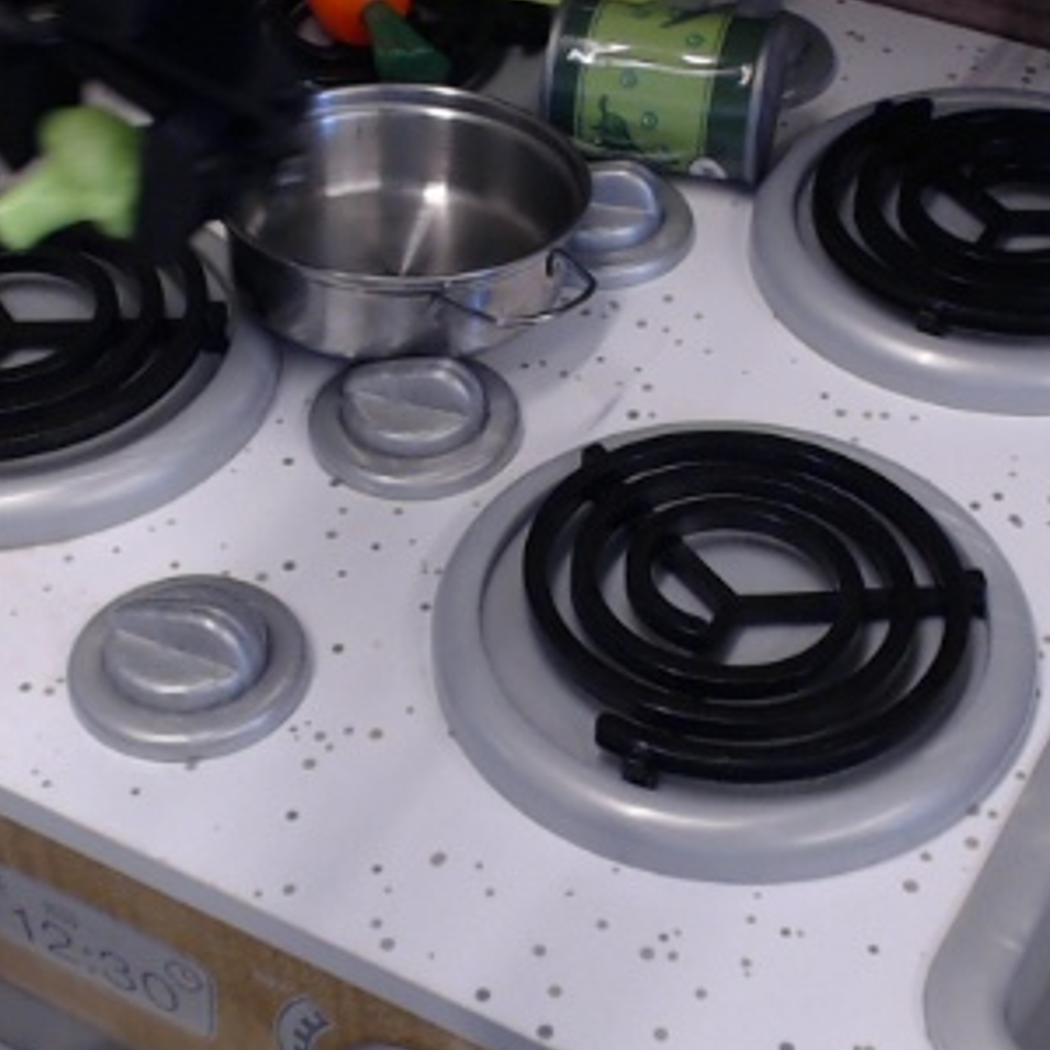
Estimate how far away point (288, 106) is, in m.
0.449
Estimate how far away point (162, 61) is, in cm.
44.9
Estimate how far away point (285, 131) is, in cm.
45.6
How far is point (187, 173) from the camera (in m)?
0.465
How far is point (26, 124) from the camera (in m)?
0.506
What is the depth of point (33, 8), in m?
0.472
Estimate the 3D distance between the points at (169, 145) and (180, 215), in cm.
2.1
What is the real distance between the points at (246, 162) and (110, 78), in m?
0.038
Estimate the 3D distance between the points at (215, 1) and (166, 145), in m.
0.033
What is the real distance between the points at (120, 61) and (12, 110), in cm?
4.1
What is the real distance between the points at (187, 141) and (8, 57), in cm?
5.4
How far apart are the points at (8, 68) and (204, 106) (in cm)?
5.6
